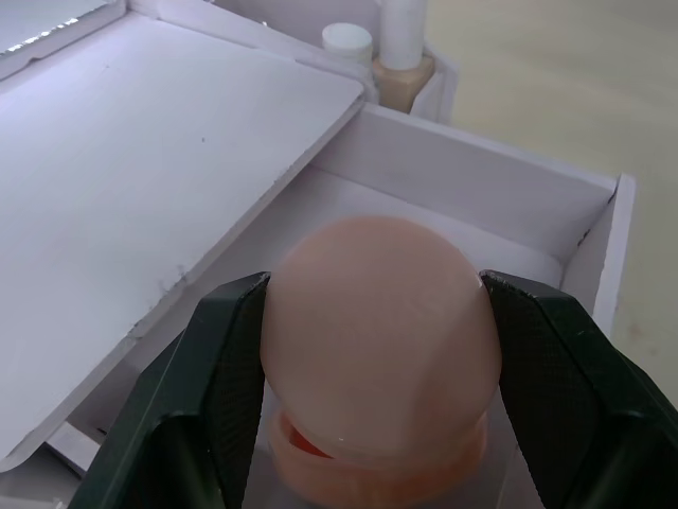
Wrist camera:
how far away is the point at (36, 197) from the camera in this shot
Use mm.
It's about 122 millimetres away.
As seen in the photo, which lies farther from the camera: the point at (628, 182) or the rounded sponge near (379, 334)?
The point at (628, 182) is deeper.
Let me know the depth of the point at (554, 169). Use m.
Roughly 0.138 metres from the viewpoint.
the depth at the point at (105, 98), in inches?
Depth: 6.1 inches.
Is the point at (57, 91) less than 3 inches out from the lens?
No
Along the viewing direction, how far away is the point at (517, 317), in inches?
Approximately 3.1 inches.
